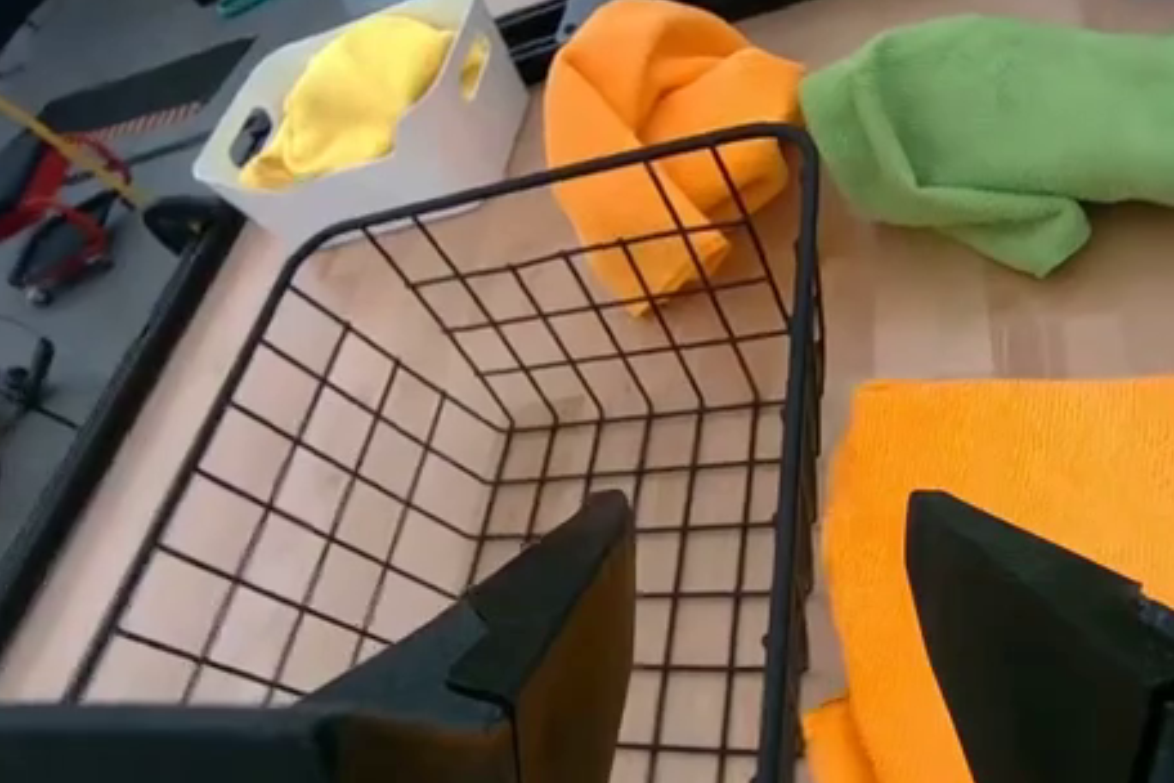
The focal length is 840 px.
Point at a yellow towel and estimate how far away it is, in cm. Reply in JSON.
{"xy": [372, 70], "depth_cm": 52.8}
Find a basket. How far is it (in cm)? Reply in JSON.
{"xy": [454, 390], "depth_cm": 44.9}
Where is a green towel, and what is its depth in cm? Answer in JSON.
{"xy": [989, 119], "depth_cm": 33.0}
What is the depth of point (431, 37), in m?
0.536
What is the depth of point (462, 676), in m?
0.063
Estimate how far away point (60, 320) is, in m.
2.827
